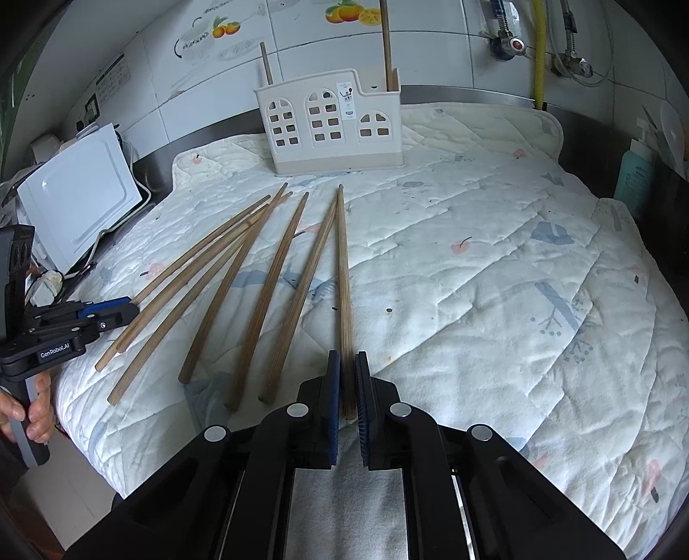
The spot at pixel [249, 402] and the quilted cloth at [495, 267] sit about 171 mm from each other.
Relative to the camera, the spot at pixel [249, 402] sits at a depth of 119 mm.
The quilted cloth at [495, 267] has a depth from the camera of 158 mm.
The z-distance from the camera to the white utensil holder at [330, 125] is 292 mm.
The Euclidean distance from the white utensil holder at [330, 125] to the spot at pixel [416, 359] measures 304 mm.
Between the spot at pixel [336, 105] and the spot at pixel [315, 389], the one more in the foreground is the spot at pixel [315, 389].
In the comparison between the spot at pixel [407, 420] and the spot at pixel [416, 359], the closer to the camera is the spot at pixel [407, 420].
